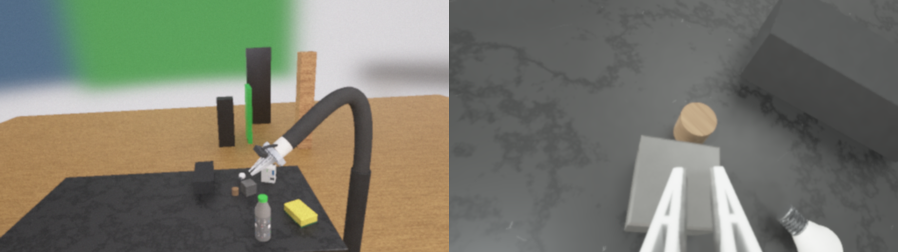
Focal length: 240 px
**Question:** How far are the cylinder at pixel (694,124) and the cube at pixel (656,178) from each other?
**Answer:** about 6.3 centimeters

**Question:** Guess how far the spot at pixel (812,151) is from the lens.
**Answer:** about 23.5 centimeters

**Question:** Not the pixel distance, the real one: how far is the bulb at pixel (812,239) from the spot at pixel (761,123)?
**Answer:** about 11.1 centimeters

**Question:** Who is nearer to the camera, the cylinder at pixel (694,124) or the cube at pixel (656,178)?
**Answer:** the cube

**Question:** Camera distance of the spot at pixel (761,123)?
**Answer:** about 23.7 centimeters

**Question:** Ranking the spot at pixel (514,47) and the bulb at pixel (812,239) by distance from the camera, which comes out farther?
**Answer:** the spot at pixel (514,47)

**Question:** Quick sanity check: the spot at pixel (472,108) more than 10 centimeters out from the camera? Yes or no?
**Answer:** yes

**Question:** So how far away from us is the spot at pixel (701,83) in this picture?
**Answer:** about 24.3 centimeters

